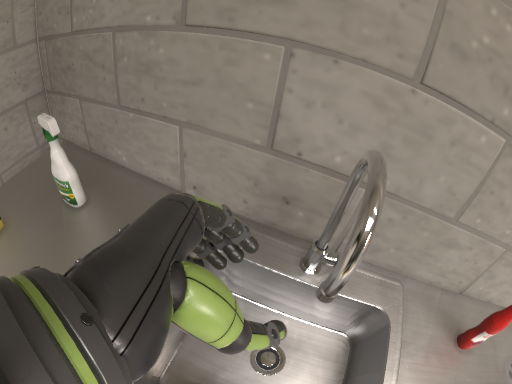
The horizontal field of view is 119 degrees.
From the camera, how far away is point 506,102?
251 millimetres

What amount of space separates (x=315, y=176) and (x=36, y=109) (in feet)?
3.574

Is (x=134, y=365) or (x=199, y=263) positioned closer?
(x=134, y=365)

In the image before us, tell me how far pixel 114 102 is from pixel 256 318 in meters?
0.722

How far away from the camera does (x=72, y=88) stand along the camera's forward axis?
2.060 ft

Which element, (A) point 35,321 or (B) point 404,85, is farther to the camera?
(B) point 404,85

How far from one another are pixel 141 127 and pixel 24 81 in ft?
2.079

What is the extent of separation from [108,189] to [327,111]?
2.081ft

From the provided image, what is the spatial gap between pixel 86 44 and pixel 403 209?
92.8cm

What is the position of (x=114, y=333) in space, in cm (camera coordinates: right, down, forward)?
(-4.1, 4.1, 5.5)

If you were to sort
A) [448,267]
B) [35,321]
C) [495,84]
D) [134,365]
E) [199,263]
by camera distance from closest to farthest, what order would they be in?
[35,321]
[134,365]
[199,263]
[495,84]
[448,267]

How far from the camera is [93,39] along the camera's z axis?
48.7 centimetres

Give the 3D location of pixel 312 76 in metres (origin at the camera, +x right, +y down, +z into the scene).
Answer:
(0.097, -0.199, 0.387)

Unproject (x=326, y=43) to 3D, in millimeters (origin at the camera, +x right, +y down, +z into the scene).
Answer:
(116, -243, 344)

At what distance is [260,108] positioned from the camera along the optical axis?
0.461m

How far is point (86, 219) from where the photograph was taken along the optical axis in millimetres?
556

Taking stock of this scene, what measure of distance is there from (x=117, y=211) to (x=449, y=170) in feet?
2.582

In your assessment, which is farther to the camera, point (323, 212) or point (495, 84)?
point (323, 212)

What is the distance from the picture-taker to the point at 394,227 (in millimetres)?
498

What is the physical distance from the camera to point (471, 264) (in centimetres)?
45.7

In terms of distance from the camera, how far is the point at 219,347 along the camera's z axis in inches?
3.98

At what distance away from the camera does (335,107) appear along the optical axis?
1.325ft

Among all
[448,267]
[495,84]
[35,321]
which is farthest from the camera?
[448,267]
